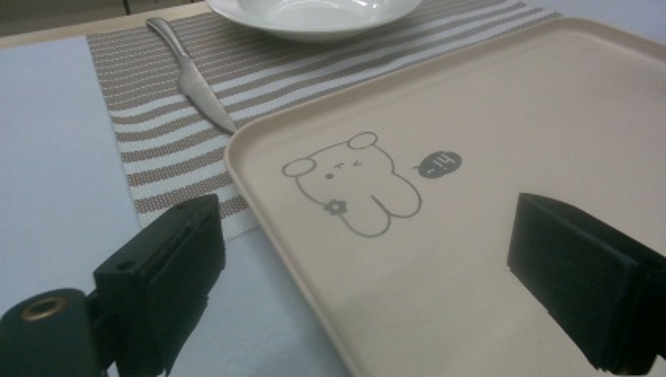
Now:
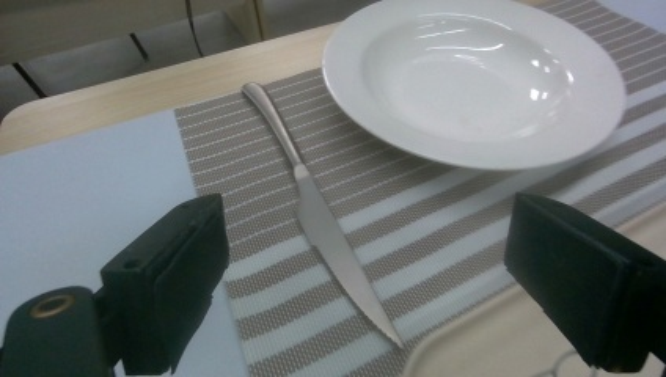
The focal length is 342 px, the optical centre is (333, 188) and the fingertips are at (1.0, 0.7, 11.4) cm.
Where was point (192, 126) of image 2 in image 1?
[100, 44]
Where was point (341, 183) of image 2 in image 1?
[219, 67]
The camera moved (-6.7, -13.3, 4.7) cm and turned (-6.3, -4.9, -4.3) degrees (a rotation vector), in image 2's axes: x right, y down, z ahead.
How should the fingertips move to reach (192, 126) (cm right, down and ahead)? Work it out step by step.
Same point in image 1: (100, 44)
Lens distortion: small
With the camera's turn undone = (100, 44) rotated by (6.3, 4.9, 4.3) degrees = (142, -10)
Disparity in y = -10 - 126 = -136 px
Pixels from centre = -10 - 188 = -198 px
Depth = (focal length * move down - pixels from centre * move ahead) / disparity = (342 * (-13.3) - (-198) * 4.7) / (-136) = (-4548.6 - (-930.6)) / (-136) = -3618 / (-136) = 26.6 cm
Right of the camera = (x - centre x) * depth / focal length = (192 - 333) * 26.6 / 342 = -11.0 cm
Down from the camera = (y - centre y) * depth / focal length = (126 - 188) * 26.6 / 342 = -4.8 cm
From the fingertips = (right, down, depth) - fingertips = (-11.0, -4.8, 26.6) - (1.0, 0.7, 11.4) = (-12.0, -5.5, 15.2) cm
If I closed now, would that point be between the fingertips? no
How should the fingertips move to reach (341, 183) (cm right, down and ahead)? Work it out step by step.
Same point in image 1: (219, 67)
Lens distortion: small
With the camera's turn undone = (219, 67) rotated by (6.3, 4.9, 4.3) degrees = (257, 19)
Disparity in y = 19 - 183 = -164 px
Pixels from centre = 19 - 188 = -169 px
Depth = (focal length * move down - pixels from centre * move ahead) / disparity = (342 * (-13.3) - (-169) * 4.7) / (-164) = (-4548.6 - (-794.3)) / (-164) = -3754.3 / (-164) = 22.9 cm
Right of the camera = (x - centre x) * depth / focal length = (341 - 333) * 22.9 / 342 = 0.5 cm
Down from the camera = (y - centre y) * depth / focal length = (183 - 188) * 22.9 / 342 = -0.3 cm
From the fingertips = (right, down, depth) - fingertips = (0.5, -0.3, 22.9) - (1.0, 0.7, 11.4) = (-0.5, -1.0, 11.5) cm
If I closed now, would that point be between the fingertips? no
